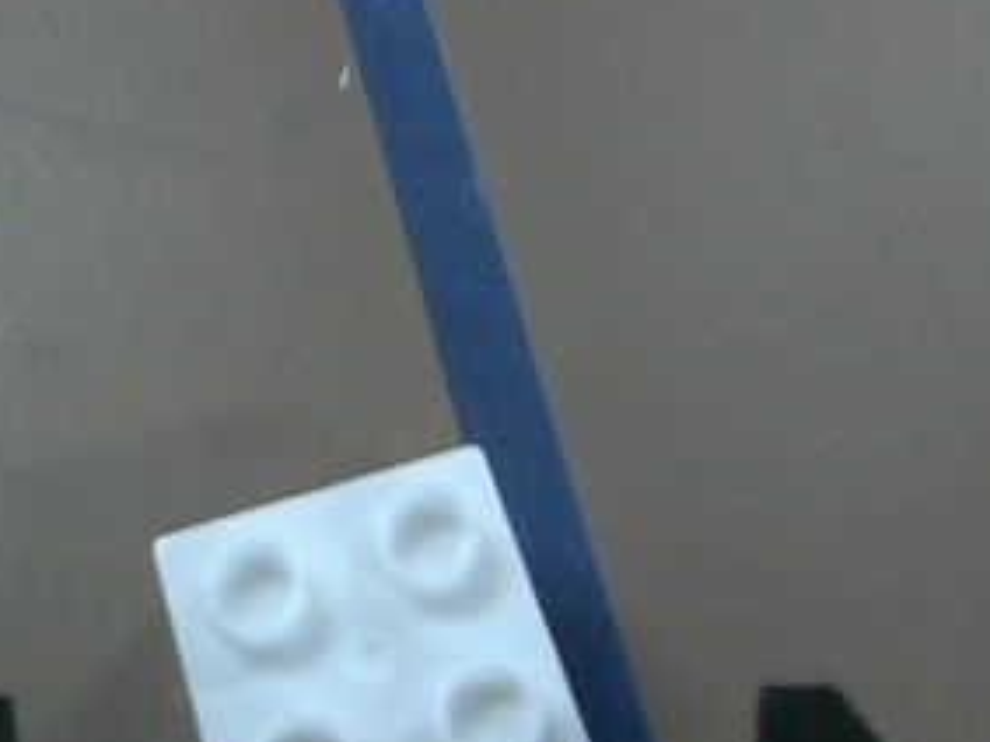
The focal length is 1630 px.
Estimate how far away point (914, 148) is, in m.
0.187
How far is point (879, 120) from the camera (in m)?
0.189
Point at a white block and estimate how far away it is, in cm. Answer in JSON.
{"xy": [383, 705], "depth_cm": 14.0}
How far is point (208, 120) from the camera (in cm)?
19.3
